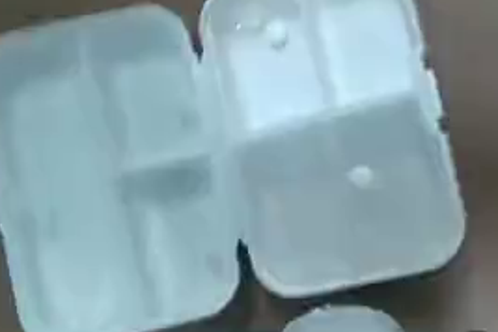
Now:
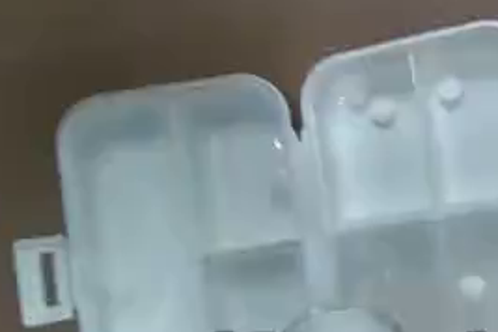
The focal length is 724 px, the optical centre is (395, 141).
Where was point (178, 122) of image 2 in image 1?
[87, 53]
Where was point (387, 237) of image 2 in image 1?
[284, 142]
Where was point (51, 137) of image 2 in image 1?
out of view
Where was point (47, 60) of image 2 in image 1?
out of view
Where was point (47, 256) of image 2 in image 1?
out of view
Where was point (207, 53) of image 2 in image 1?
out of view
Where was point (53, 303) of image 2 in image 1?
out of view
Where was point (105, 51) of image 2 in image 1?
out of view
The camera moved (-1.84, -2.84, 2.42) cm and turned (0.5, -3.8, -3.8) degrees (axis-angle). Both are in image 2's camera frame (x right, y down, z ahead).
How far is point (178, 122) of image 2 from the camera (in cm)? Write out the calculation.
Match in image 1: (87, 53)
Lens distortion: small
Corrected for the turn = (87, 53) rotated by (-0.5, 3.8, 3.8) degrees = (149, 43)
Disparity in y = 43 - 122 = -79 px
Pixels from centre = 43 - 141 = -98 px
Depth = (focal length × move down - pixels from centre × move ahead) / disparity = (724 × (-2.84) - (-98) × 2.42) / (-79) = (-2056.16 - (-237.16)) / (-79) = -1819 / (-79) = 23.0 cm
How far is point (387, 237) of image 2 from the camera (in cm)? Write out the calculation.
Match in image 1: (284, 142)
Lens distortion: small
Corrected for the turn = (284, 142) rotated by (-0.5, 3.8, 3.8) degrees = (333, 143)
Disparity in y = 143 - 237 = -94 px
Pixels from centre = 143 - 141 = 2 px
Depth = (focal length × move down - pixels from centre × move ahead) / disparity = (724 × (-2.84) - 2 × 2.42) / (-94) = (-2056.16 - 4.84) / (-94) = -2061 / (-94) = 21.9 cm
